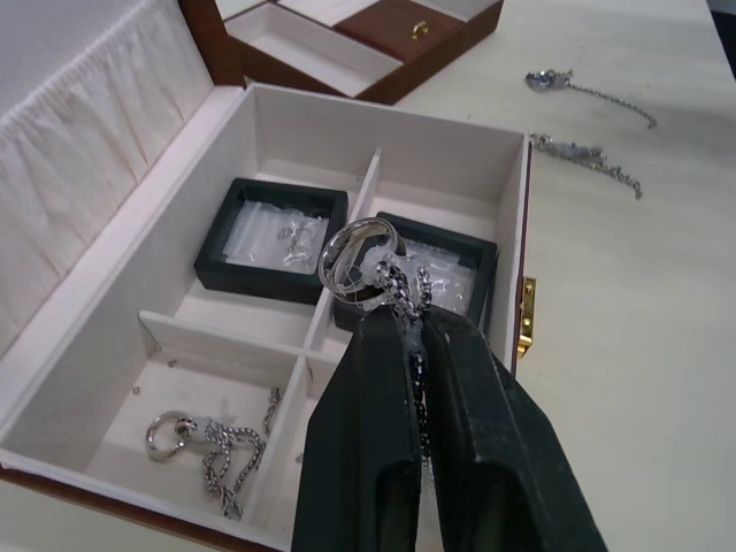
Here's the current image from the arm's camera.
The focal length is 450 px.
(1) Checking: how far is the point at [262, 48] from my camera right now (millimeters)? Number only.
Solution: 395
(2) Need the farther of the point at [704, 148] and the point at [408, 175] from the camera.
Solution: point at [704, 148]
(3) What distance separates the point at [595, 336] from the camera (millimeters)? Number only.
Solution: 239
(4) Does the point at [140, 322] or the point at [381, 86] sit farther from the camera?
Solution: point at [381, 86]
